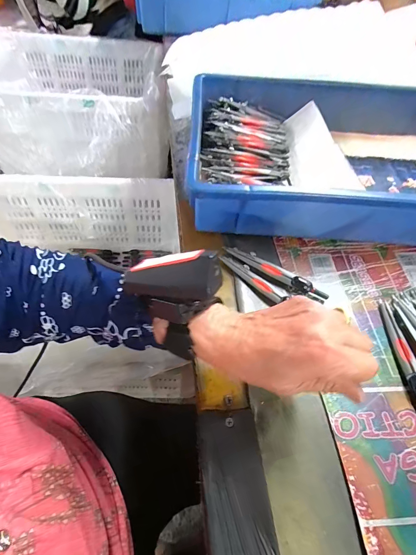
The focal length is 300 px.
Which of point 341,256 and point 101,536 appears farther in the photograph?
point 341,256

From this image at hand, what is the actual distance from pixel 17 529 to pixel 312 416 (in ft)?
0.807

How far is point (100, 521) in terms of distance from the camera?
0.242 meters

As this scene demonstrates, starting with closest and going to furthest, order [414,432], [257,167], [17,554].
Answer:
1. [17,554]
2. [414,432]
3. [257,167]

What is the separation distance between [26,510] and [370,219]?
43.5cm

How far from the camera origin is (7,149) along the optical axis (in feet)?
2.621

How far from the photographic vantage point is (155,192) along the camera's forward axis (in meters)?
0.670

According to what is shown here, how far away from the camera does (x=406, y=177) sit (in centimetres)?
50.9

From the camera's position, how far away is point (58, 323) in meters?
0.254

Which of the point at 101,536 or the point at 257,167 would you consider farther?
the point at 257,167

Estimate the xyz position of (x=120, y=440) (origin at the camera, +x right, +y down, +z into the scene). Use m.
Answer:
(-0.117, 0.219, 0.360)

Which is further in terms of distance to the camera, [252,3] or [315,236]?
[252,3]

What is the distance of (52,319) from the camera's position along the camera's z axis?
0.834 feet

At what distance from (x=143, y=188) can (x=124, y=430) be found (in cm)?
48.9

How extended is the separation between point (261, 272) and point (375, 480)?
0.736 ft

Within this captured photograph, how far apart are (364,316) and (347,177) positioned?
0.775 feet

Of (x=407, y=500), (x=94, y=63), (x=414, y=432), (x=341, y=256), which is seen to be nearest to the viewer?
(x=407, y=500)

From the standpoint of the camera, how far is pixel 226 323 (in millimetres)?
228

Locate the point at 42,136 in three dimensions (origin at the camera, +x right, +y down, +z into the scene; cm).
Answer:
(-43.5, -35.5, 78.9)

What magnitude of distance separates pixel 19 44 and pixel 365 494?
1.218 m

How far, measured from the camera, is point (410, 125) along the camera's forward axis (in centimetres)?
55.9

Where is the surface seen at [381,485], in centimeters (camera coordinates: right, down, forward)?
(14.3, 17.4, 23.7)

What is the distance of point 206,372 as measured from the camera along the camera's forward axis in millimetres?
282
